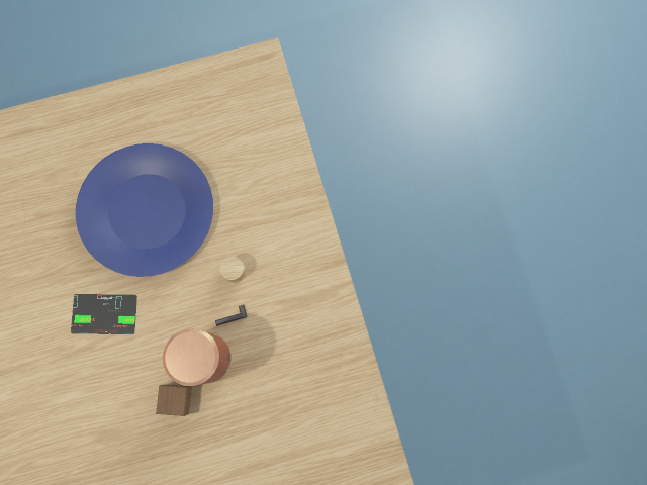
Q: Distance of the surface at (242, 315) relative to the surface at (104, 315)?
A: 19 cm
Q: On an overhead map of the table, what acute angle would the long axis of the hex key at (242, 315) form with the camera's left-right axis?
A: 17 deg
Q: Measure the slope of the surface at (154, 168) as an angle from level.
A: 22 deg
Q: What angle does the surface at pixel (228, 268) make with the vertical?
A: 90 deg
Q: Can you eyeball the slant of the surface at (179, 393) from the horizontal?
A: 0 deg
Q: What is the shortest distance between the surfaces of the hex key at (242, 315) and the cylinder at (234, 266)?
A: 3 cm
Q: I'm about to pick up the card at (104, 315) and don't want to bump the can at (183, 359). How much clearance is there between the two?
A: 7 cm
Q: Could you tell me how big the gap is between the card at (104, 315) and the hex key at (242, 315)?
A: 11 cm
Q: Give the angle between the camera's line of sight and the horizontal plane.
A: 79 deg
